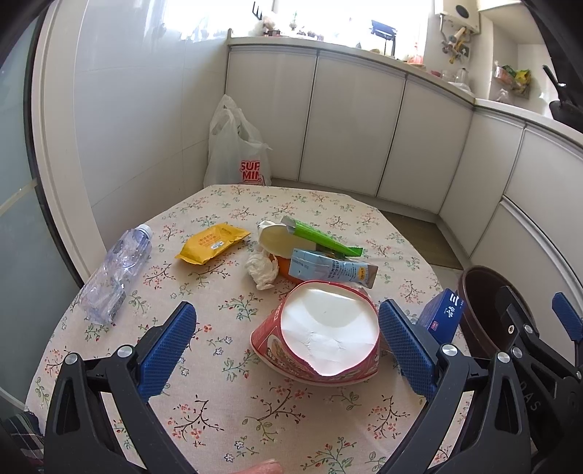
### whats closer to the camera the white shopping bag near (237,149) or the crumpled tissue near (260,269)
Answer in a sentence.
Weighing the white shopping bag near (237,149) against the crumpled tissue near (260,269) for camera distance, the nearer is the crumpled tissue.

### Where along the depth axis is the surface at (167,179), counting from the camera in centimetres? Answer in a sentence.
The camera is separated from the surface at (167,179) by 64.9 centimetres.

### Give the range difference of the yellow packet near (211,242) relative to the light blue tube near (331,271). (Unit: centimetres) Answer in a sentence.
The yellow packet near (211,242) is more remote from the camera than the light blue tube near (331,271) by 9.9 centimetres.

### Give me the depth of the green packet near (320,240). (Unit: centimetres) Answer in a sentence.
The camera depth at the green packet near (320,240) is 28.1 centimetres.

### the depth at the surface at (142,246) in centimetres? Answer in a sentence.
The camera sees the surface at (142,246) at a depth of 30.6 centimetres.

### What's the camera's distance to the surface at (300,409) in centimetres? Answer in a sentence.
Relative to the camera, the surface at (300,409) sits at a depth of 18.3 centimetres.

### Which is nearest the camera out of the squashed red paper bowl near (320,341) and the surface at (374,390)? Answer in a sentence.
Of the squashed red paper bowl near (320,341) and the surface at (374,390), the camera is closer to the squashed red paper bowl near (320,341).

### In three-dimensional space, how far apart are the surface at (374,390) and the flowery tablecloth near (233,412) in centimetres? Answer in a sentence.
Measured in 3D, the distance from the surface at (374,390) to the flowery tablecloth near (233,412) is 15.5 centimetres.

